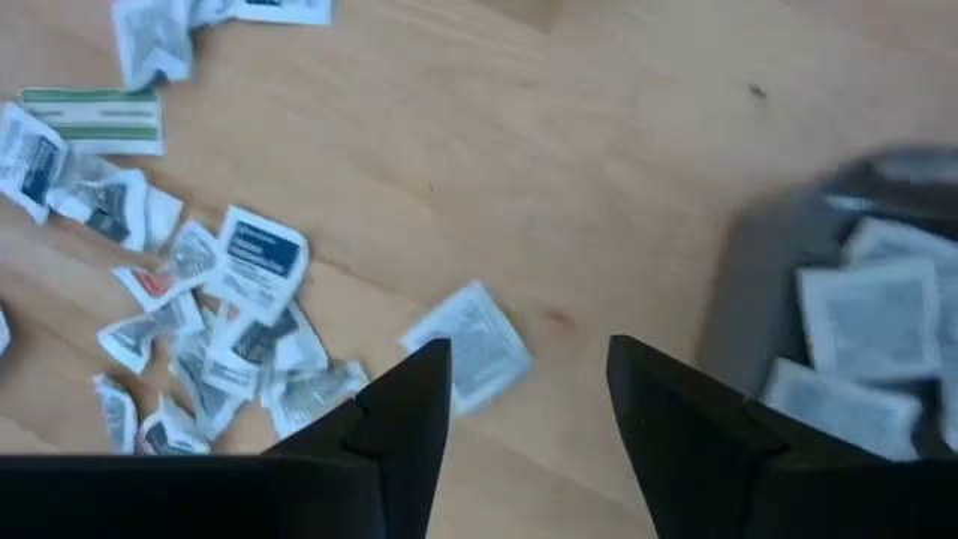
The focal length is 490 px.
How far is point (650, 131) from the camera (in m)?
0.216
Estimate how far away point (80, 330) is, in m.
0.279
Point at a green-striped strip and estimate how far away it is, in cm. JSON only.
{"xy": [32, 95], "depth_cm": 26.2}
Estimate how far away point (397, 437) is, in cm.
6.4
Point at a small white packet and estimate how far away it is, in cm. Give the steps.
Location: (264, 261)
Edges: (239, 307), (274, 221)
Apparent span = √((274 - 239)² + (307 - 221)²) = 93 px
Physical span ≈ 5.0 cm
Depth = focal length · physical span / apparent span = 490 · 5.0 / 93 = 26.3 cm
